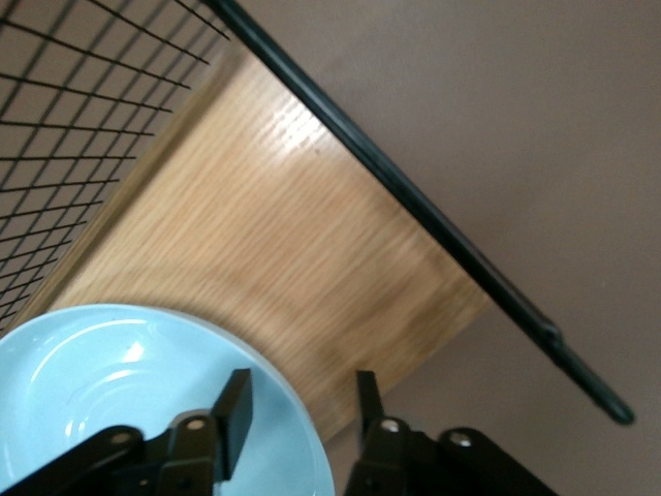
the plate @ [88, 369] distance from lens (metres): 0.19
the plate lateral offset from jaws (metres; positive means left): 0.10
